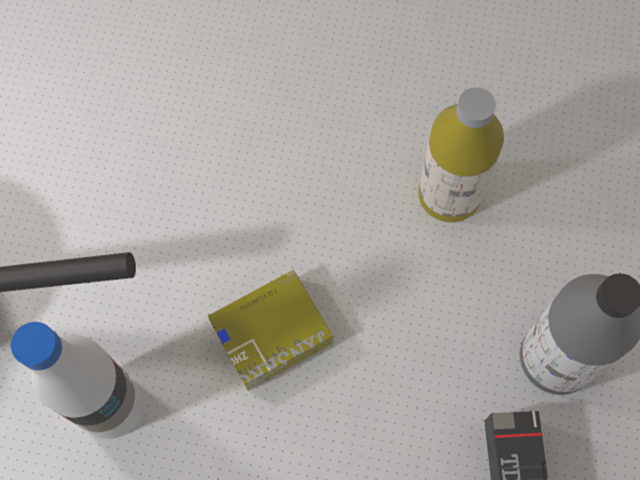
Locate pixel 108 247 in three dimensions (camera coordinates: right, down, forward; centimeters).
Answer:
(-20.5, 0.7, 88.2)

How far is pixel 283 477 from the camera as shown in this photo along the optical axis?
0.803m

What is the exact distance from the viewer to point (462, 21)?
96.8 cm

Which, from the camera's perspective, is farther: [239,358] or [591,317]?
[239,358]

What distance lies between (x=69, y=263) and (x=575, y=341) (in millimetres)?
411

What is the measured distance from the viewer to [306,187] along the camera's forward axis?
35.50 inches

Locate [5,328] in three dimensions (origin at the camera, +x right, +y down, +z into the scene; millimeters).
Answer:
(-295, 83, 854)

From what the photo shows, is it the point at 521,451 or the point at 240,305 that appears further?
the point at 240,305

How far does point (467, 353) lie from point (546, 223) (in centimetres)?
15.4

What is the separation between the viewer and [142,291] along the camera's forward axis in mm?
866

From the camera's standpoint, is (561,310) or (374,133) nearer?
(561,310)

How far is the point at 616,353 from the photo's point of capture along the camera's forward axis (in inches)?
27.30

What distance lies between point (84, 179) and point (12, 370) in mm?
199

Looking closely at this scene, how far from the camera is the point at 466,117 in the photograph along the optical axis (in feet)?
2.385

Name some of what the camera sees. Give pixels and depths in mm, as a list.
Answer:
- bottle (582, 332): 687 mm

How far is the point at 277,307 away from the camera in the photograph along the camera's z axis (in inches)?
32.65

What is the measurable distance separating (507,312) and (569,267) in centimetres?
7.7

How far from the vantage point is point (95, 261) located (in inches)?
29.48
